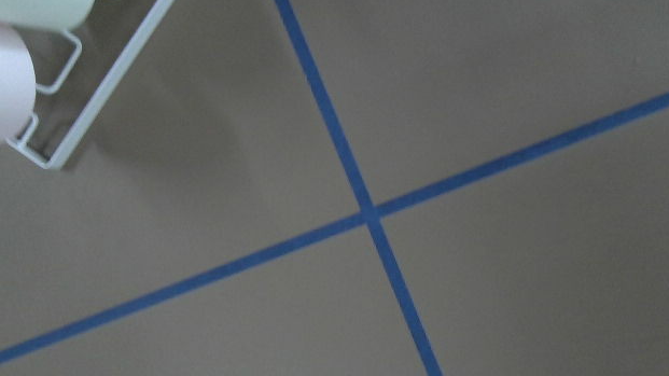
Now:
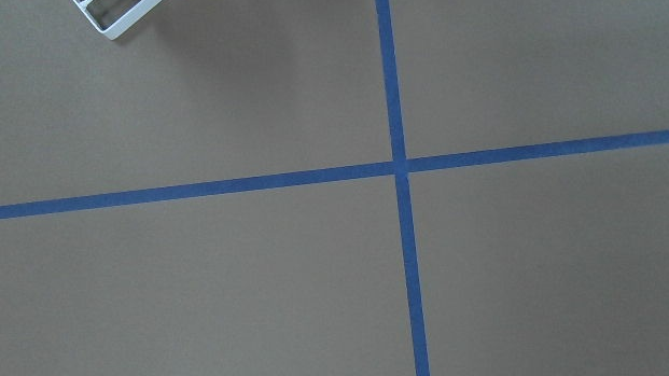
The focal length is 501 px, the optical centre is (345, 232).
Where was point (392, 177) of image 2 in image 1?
[365, 227]
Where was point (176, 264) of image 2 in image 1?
[180, 366]
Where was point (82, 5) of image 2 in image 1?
[21, 146]
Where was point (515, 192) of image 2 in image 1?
[490, 209]
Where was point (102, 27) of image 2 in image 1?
[46, 158]
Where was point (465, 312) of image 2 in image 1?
[473, 341]
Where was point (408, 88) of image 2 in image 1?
[356, 136]
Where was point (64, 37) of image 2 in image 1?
[14, 177]
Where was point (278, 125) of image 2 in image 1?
[240, 206]
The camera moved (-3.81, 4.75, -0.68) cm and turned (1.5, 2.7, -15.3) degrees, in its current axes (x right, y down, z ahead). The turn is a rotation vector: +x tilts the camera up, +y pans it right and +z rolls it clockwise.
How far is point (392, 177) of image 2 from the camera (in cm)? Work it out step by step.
Match in image 1: (365, 227)
Lens distortion: small
With the camera's turn undone = (365, 227) rotated by (-1.5, -2.7, 15.3) degrees = (341, 242)
Disparity in y = 242 − 177 = 65 px
Pixels from centre = 242 − 232 = 10 px
Depth = (focal length × move down − pixels from centre × move ahead) ÷ disparity = (501 × 4.75 − 10 × (-0.68)) ÷ 65 = (2379.75 − (-6.8)) ÷ 65 = 2386.55 ÷ 65 = 36.7 cm
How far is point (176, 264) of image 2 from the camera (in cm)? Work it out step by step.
Match in image 1: (180, 366)
Lens distortion: small
With the camera's turn undone = (180, 366) rotated by (-1.5, -2.7, 15.3) degrees = (120, 330)
Disparity in y = 330 − 264 = 66 px
Pixels from centre = 330 − 232 = 98 px
Depth = (focal length × move down − pixels from centre × move ahead) ÷ disparity = (501 × 4.75 − 98 × (-0.68)) ÷ 66 = (2379.75 − (-66.64)) ÷ 66 = 2446.39 ÷ 66 = 37.1 cm
